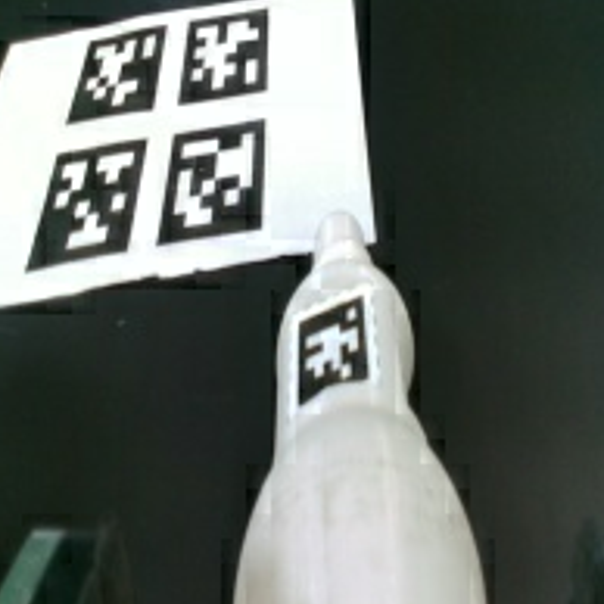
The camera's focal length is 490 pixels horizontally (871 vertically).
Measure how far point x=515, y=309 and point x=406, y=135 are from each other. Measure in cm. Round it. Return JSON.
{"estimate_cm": 8}
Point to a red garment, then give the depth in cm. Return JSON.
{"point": null, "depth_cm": null}
